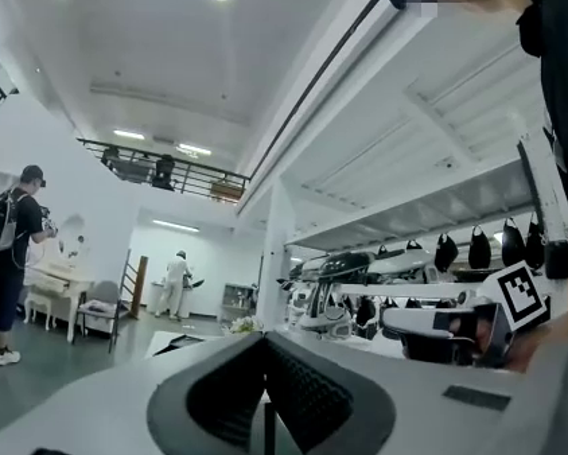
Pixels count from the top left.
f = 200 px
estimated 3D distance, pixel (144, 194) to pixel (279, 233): 12.4 feet
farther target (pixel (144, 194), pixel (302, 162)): pixel (144, 194)
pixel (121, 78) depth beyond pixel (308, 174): 5.4 feet
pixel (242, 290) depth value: 18.1 feet
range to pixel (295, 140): 7.1 feet
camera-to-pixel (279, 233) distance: 7.1 feet
